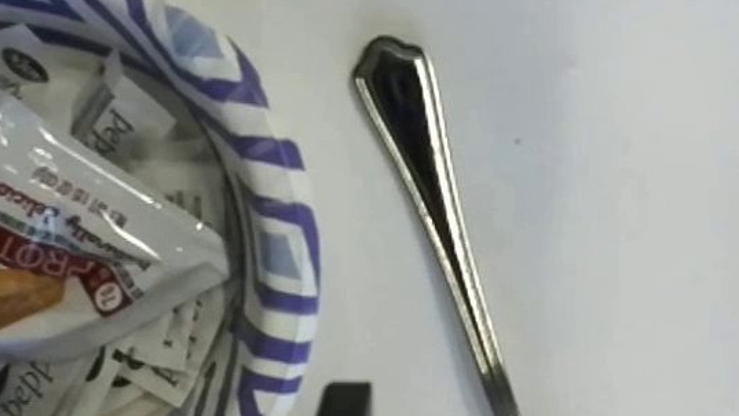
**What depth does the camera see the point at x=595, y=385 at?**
25.1cm.

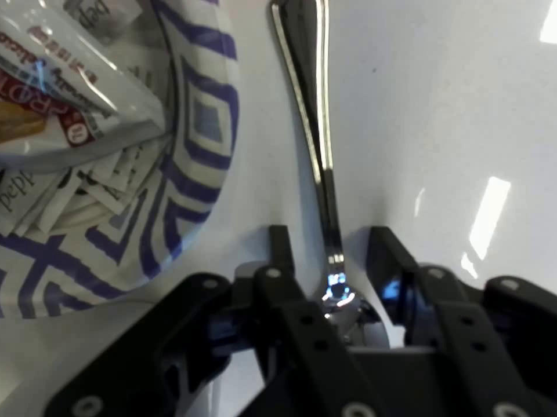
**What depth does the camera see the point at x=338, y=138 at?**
16.2cm.

